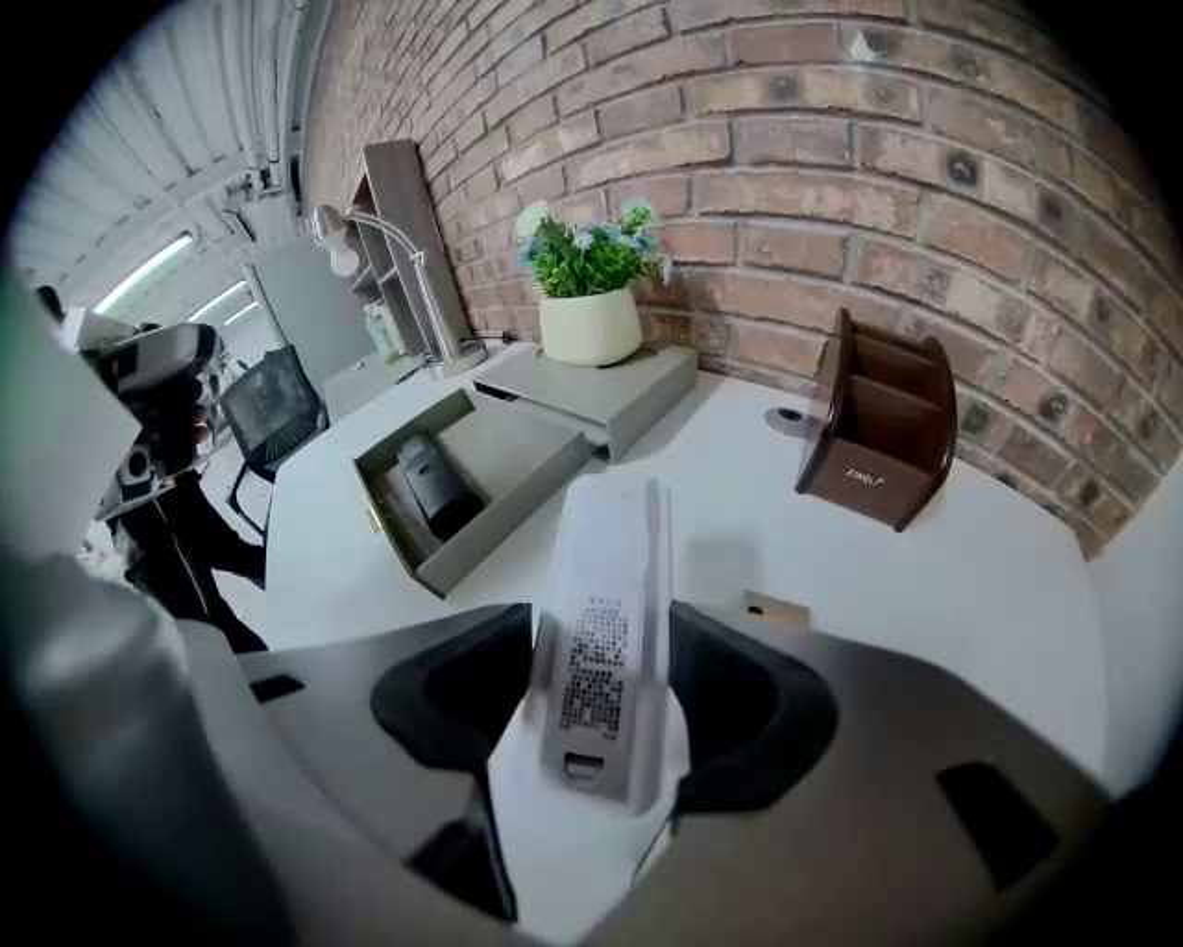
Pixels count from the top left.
Operator: Could you tell me the width of the cream flower pot at <594, 313>? (in centimetres) Return JSON.
Robot: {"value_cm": 7.7}
Operator: Depth reading at the cream flower pot at <594, 313>? (in centimetres) Return JSON.
Robot: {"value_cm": 27.6}
Operator: camera to the white remote control at <605, 629> distance pls
(in centimetres) Return JSON.
Robot: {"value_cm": 8.7}
Operator: Please tell me the depth of the open grey drawer at <487, 487> as seen from the camera. (in centimetres) Return JSON.
Robot: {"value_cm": 26.2}
